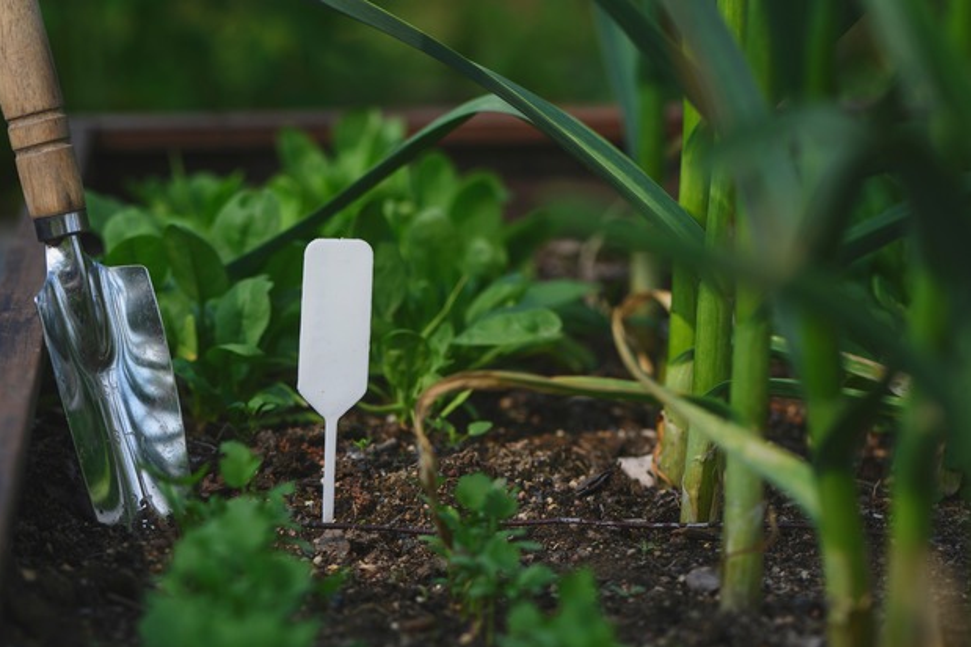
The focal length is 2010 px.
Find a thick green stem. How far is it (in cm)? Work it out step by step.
Location: (683, 297)
Endpoints: (670, 479), (695, 109)
Size in pixels = √((695 - 670)² + (479 - 109)²) = 371 px
True size ≈ 20.6 cm
Distance = focal length × true size / size in pixels = 2010 × 20.6 / 371 = 111.6 cm
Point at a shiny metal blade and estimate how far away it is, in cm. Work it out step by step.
Location: (112, 380)
Endpoints: (74, 236), (143, 506)
Size in pixels = √((143 - 74)² + (506 - 236)²) = 279 px
True size ≈ 15.4 cm
Distance = focal length × true size / size in pixels = 2010 × 15.4 / 279 = 110.9 cm
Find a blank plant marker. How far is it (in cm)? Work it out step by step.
Location: (334, 339)
Endpoints: (325, 522), (341, 239)
Size in pixels = √((341 - 325)² + (522 - 239)²) = 283 px
True size ≈ 15.1 cm
Distance = focal length × true size / size in pixels = 2010 × 15.1 / 283 = 107.2 cm
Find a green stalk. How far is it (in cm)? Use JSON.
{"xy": [913, 506], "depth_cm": 85.3}
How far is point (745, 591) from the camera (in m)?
0.952
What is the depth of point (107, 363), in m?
1.130
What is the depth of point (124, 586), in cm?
99.6
